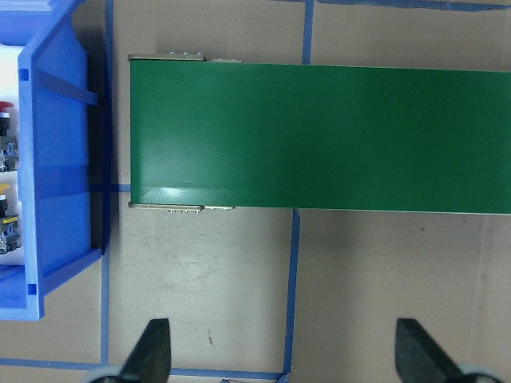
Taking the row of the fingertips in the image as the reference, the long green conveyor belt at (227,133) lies above it.
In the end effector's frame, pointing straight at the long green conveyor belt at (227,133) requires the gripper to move up.
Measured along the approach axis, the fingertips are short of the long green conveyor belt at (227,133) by 0.243 m.
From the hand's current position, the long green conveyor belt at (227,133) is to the left.
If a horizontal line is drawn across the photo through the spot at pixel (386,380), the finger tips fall above it.
